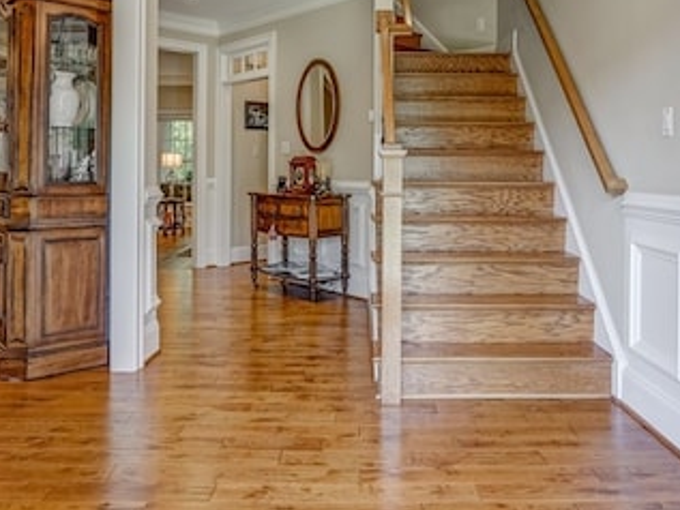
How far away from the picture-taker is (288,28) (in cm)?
598

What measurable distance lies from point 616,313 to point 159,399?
84.3 inches

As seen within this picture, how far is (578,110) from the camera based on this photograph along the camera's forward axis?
3.23 metres

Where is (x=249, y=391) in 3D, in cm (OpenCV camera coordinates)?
(-42, 63, 325)

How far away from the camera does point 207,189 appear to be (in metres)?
6.78

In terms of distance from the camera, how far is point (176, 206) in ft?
39.4

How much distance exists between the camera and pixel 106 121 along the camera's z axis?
3502 mm

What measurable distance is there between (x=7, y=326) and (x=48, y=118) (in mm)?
1062

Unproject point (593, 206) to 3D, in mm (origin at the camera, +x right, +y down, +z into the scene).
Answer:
(1291, -251, 3307)

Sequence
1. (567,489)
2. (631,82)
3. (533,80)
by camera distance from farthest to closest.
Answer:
(533,80)
(631,82)
(567,489)

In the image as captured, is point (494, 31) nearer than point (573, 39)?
No

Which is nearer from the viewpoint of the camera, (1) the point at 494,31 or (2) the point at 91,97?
(2) the point at 91,97

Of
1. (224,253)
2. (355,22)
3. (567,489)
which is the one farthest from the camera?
(224,253)

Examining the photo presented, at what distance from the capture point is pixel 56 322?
11.5 ft

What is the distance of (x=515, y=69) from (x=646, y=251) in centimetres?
243

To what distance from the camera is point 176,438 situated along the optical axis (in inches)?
107

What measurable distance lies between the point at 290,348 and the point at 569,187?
6.08ft

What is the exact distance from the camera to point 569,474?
235cm

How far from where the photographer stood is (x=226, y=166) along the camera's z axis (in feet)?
22.3

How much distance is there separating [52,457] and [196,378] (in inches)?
37.3

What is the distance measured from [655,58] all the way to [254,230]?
390 centimetres

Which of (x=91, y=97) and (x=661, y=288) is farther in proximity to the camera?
(x=91, y=97)

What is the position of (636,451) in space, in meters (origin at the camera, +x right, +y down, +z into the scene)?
(1.12, 0.73, 2.54)
